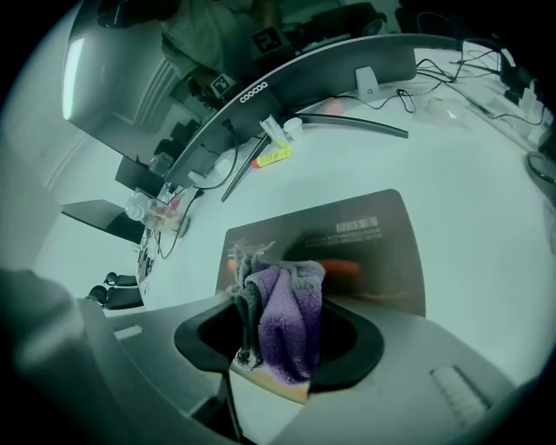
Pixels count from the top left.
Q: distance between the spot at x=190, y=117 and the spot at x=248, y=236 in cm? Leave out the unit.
397.1
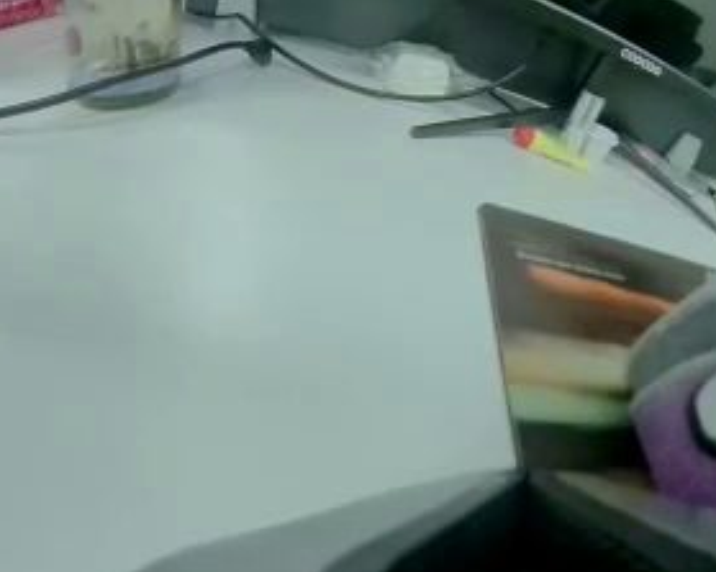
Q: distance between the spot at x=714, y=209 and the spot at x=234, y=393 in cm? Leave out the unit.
51.1
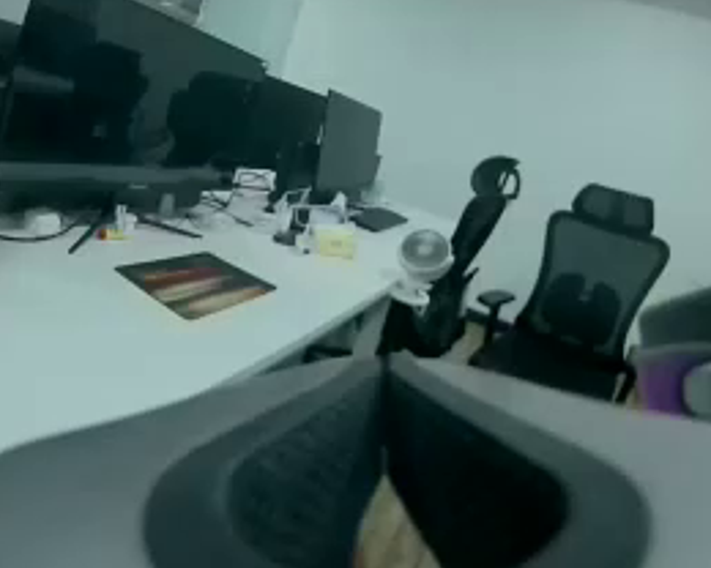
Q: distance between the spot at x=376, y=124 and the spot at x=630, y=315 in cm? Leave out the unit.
143.4
